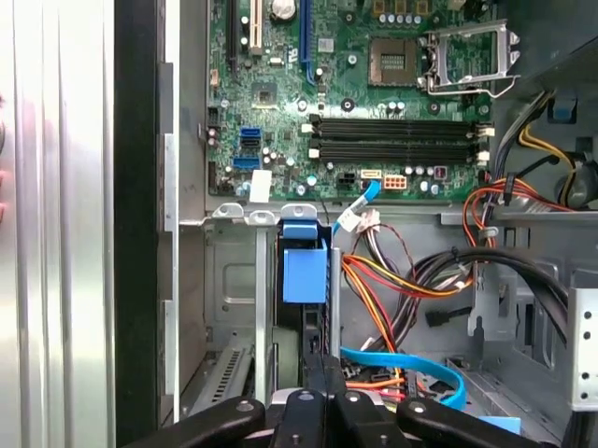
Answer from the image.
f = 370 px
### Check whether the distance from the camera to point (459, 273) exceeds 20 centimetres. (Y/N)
Y.

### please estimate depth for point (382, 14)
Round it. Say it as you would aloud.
Thirty-one centimetres.

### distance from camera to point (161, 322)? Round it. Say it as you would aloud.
Seventeen centimetres.

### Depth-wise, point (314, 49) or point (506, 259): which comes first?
Point (506, 259).

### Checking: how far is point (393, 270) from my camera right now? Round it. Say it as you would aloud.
Thirty centimetres.

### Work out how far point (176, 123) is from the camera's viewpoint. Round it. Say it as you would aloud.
Seventeen centimetres.

